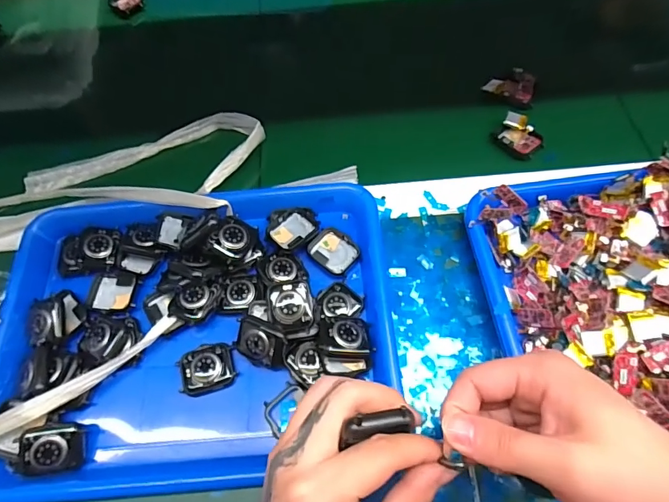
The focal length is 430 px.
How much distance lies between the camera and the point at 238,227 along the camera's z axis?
394 mm

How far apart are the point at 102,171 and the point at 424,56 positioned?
844 mm

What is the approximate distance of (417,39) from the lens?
1.037 meters

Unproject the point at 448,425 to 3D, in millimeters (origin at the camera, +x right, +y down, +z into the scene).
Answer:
(58, 88, 217)

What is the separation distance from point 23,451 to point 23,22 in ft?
2.176

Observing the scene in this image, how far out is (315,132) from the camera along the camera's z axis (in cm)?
122.8

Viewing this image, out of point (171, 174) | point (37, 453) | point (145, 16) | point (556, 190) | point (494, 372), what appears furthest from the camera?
point (145, 16)

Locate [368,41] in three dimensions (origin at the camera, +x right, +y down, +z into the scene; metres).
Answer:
(0.084, -0.510, 1.052)

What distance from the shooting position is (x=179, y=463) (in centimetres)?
35.2

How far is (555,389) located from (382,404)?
0.085m

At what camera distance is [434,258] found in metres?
0.404

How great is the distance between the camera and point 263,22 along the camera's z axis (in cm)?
114.5

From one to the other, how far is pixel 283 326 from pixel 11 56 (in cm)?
70.2

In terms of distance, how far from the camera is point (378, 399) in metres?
0.227

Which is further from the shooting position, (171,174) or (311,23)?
(311,23)

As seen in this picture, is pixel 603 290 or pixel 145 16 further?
pixel 145 16

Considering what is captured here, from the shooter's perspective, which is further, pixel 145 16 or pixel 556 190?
pixel 145 16

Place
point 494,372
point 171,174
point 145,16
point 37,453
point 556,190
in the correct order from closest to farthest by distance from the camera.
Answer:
point 494,372 → point 37,453 → point 556,190 → point 171,174 → point 145,16

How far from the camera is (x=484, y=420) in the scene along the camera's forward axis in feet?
0.712

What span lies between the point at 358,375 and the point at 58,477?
244mm

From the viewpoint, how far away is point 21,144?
3.315 feet

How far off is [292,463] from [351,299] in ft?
0.602

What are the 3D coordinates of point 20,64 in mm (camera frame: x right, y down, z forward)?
(-523, -311, 718)
